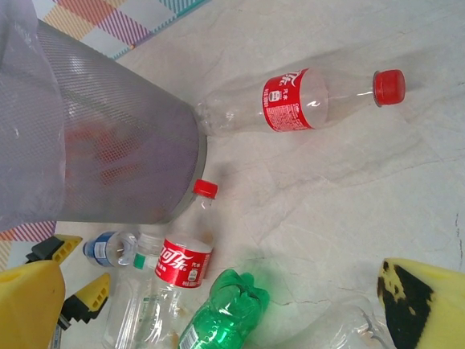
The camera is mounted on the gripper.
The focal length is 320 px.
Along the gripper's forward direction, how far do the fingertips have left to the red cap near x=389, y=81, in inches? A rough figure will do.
Something like 8 in.
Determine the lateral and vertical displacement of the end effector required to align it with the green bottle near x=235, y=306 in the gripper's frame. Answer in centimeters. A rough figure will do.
The gripper should go 2 cm to the right and 20 cm down.
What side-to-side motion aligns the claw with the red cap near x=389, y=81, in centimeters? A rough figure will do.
Probably 15 cm to the right.
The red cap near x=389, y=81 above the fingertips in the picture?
Yes.
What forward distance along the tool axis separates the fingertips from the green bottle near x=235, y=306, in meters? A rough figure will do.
0.15 m from the fingertips.
